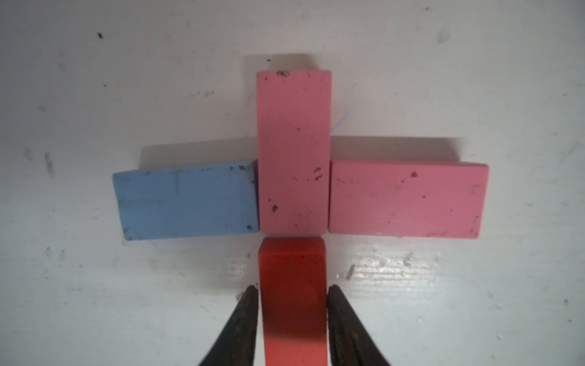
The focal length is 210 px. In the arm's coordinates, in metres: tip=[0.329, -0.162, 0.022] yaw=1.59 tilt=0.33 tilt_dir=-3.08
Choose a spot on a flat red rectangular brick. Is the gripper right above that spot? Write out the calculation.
Flat red rectangular brick: at (292, 263)
Spot straight below the gripper: (291, 295)
Offset right in the picture: about 0.000 m
Offset up in the picture: about 0.019 m
Picture right, in the arm's axes = (cos(yaw), sin(yaw)) = (cos(1.59), sin(1.59)) = (-0.019, 1.000)
Picture up, in the arm's axes = (-sin(yaw), cos(yaw)) = (-1.000, -0.019)
Move = offset right * picture right + offset up * picture up = 0.000 * (-0.019, 1.000) + 0.019 * (-1.000, -0.019) = (-0.019, 0.000) m
Target = tip + move = (0.329, -0.162) + (-0.019, 0.000) = (0.310, -0.162) m
Length of the move = sqrt((-0.019)^2 + 0.000^2) = 0.019 m
Lined up (within 0.02 m)? 0.019 < 0.02, so yes
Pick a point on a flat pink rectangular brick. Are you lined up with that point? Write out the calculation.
Flat pink rectangular brick: at (292, 149)
Spot straight below the gripper: (291, 295)
Offset right in the picture: about 0.000 m
Offset up in the picture: about 0.063 m
Picture right, in the arm's axes = (cos(yaw), sin(yaw)) = (cos(1.59), sin(1.59)) = (-0.019, 1.000)
Picture up, in the arm's axes = (-sin(yaw), cos(yaw)) = (-1.000, -0.019)
Move = offset right * picture right + offset up * picture up = 0.000 * (-0.019, 1.000) + 0.063 * (-1.000, -0.019) = (-0.063, -0.001) m
Target = tip + move = (0.329, -0.162) + (-0.063, -0.001) = (0.266, -0.163) m
Length of the move = sqrt((-0.063)^2 + (-0.001)^2) = 0.063 m
Lined up (within 0.02 m)? 0.063 >= 0.02, so no
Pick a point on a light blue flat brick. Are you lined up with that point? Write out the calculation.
Light blue flat brick: at (186, 201)
Spot straight below the gripper: (291, 295)
Offset right in the picture: about -0.043 m
Offset up in the picture: about 0.043 m
Picture right, in the arm's axes = (cos(yaw), sin(yaw)) = (cos(1.59), sin(1.59)) = (-0.019, 1.000)
Picture up, in the arm's axes = (-sin(yaw), cos(yaw)) = (-1.000, -0.019)
Move = offset right * picture right + offset up * picture up = -0.043 * (-0.019, 1.000) + 0.043 * (-1.000, -0.019) = (-0.042, -0.044) m
Target = tip + move = (0.329, -0.162) + (-0.042, -0.044) = (0.287, -0.206) m
Length of the move = sqrt((-0.042)^2 + (-0.044)^2) = 0.061 m
Lined up (within 0.02 m)? 0.061 >= 0.02, so no
